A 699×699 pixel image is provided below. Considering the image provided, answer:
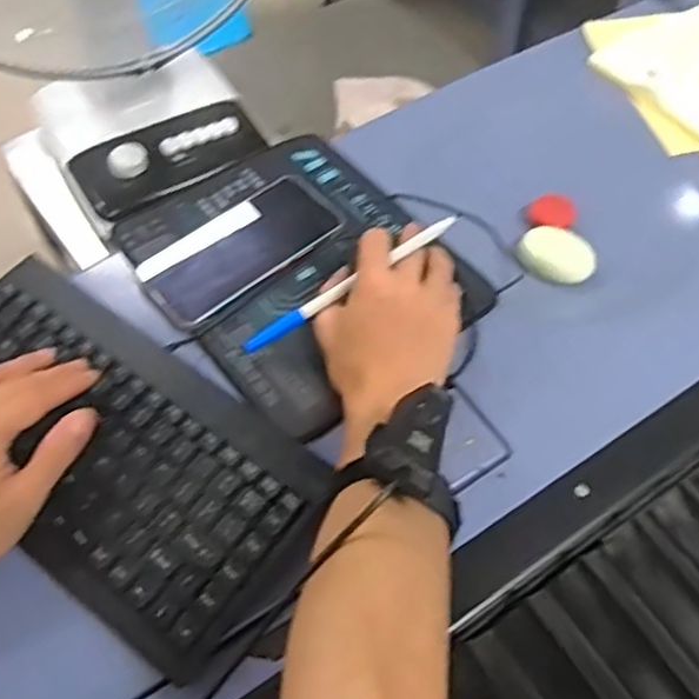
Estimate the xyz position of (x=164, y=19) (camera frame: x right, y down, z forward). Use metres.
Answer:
(-0.214, -0.381, 0.849)

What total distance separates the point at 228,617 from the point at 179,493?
7.8cm

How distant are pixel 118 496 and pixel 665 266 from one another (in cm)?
45.2

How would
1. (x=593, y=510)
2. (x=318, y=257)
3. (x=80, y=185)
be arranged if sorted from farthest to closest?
(x=80, y=185), (x=318, y=257), (x=593, y=510)

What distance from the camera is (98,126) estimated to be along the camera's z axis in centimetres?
100.3

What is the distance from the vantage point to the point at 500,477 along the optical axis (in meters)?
0.500

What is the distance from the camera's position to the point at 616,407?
53.3cm

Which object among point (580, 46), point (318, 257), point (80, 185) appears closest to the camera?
point (318, 257)

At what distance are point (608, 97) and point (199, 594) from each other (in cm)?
56.6

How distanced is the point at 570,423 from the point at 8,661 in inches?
14.75

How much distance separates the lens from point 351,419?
1.586 feet

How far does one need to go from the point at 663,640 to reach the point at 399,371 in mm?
224

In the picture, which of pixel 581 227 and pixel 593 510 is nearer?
pixel 593 510

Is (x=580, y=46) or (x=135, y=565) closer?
(x=135, y=565)

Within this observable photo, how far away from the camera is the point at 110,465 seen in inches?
18.76

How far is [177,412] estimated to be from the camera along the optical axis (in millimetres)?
491

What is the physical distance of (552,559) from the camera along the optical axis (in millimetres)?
475

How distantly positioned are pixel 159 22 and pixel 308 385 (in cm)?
54.6

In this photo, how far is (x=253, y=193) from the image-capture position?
626mm

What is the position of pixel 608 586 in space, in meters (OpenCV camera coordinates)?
(0.160, 0.146, 0.470)

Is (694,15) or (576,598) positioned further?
(694,15)

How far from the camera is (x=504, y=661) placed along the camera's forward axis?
1.492 feet

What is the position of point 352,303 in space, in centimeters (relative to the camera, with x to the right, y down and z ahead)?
(0.2, -3.2, 50.9)
